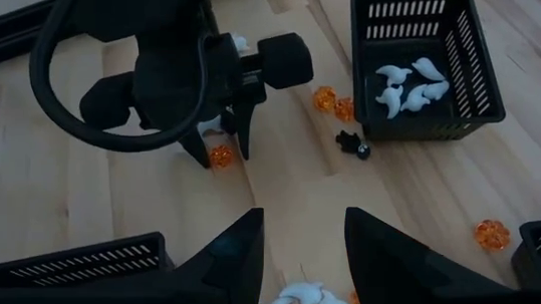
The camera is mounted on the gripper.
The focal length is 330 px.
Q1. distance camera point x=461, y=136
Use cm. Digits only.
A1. 29.3

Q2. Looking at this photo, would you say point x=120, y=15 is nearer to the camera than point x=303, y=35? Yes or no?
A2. yes

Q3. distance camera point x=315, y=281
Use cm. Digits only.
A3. 26.1

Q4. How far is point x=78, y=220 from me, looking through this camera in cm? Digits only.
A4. 32.1

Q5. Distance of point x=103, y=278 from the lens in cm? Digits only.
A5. 28.1

